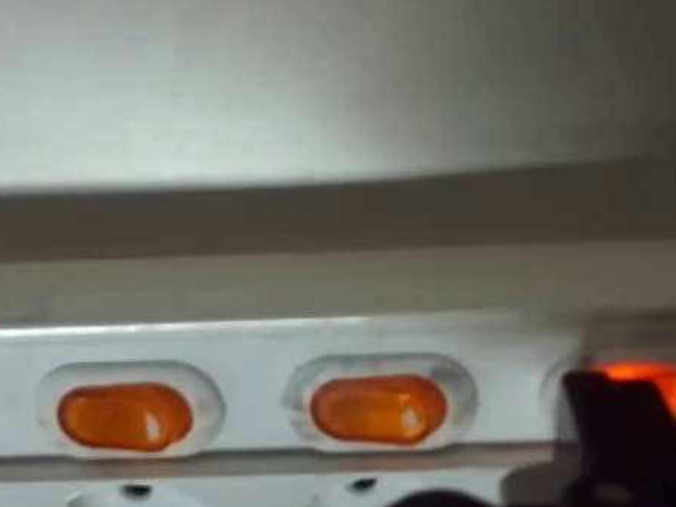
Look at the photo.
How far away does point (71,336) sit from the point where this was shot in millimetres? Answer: 179 millimetres
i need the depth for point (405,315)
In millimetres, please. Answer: 173 millimetres
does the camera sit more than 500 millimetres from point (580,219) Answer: no
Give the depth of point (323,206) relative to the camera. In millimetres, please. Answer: 205 millimetres
